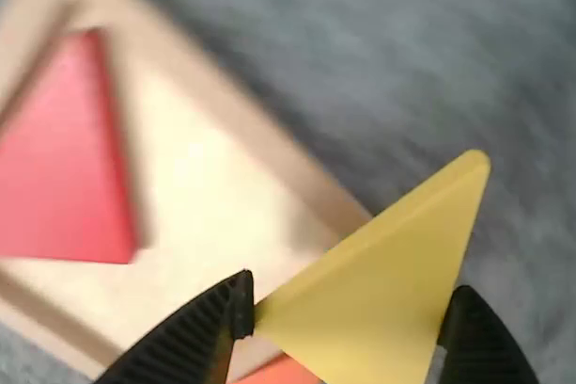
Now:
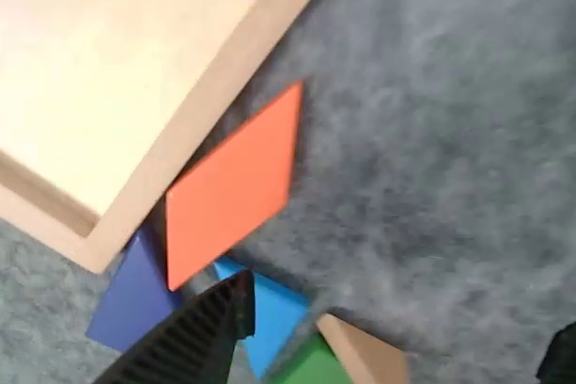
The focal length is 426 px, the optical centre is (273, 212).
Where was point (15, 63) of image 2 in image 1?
[129, 278]
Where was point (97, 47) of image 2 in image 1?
[194, 275]
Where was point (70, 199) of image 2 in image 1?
hidden
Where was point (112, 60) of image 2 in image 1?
[203, 284]
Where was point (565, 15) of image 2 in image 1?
[545, 295]
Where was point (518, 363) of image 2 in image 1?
out of view
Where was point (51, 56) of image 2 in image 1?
[157, 277]
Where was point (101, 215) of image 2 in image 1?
hidden
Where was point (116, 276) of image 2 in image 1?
out of view
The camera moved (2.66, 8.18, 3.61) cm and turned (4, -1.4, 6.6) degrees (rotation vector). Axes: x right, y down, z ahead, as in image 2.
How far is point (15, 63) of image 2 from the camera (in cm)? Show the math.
Match in image 1: (129, 278)
Lens distortion: small
Corrected for the turn = (129, 278) rotated by (-4, 1.4, -6.6) degrees = (149, 324)
Parallax in y = 324 - 63 = 261 px
Pixels from centre = 324 - 212 = 112 px
Depth = (focal length * move down - pixels from centre * move ahead) / parallax = (426 * 8.18 - 112 * 3.61) / 261 = (3484.68 - 404.32) / 261 = 3080.36 / 261 = 11.8 cm
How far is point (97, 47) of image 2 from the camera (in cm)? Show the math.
Match in image 1: (194, 275)
Lens distortion: small
Corrected for the turn = (194, 275) rotated by (-4, 1.4, -6.6) degrees = (213, 314)
Parallax in y = 314 - 47 = 267 px
Pixels from centre = 314 - 212 = 102 px
Depth = (focal length * move down - pixels from centre * move ahead) / parallax = (426 * 8.18 - 102 * 3.61) / 267 = (3484.68 - 368.22) / 267 = 3116.46 / 267 = 11.7 cm
